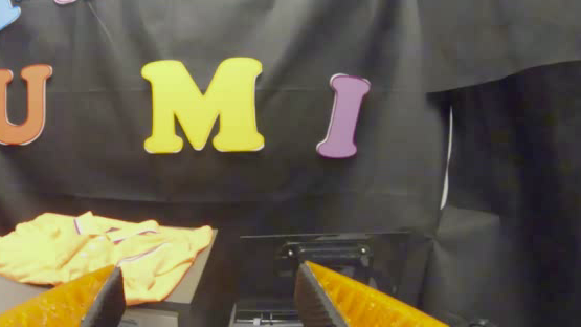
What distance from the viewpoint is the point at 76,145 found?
923 millimetres

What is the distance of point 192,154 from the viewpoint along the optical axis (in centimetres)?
99.0

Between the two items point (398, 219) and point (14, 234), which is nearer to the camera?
point (14, 234)

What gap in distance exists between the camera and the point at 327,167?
1064mm

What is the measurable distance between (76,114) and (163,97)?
30.5 centimetres

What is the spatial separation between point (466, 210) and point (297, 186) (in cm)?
54.6

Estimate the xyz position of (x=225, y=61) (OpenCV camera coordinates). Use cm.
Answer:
(-18.7, -35.2, 95.9)

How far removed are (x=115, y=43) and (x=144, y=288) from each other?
0.884 metres

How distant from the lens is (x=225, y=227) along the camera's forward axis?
105.1 centimetres

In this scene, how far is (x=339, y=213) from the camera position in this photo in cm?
109.5

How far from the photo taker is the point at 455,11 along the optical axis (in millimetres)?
788

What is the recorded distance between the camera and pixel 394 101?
3.429 feet

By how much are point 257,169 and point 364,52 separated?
0.548 metres

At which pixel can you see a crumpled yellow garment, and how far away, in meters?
(95, 252), 0.464 meters

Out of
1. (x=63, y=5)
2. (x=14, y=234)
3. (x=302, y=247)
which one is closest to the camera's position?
(x=14, y=234)

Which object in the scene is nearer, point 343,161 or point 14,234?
point 14,234

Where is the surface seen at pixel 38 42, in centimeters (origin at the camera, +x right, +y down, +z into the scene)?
(-85.4, -48.0, 85.0)

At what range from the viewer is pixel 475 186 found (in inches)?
34.81
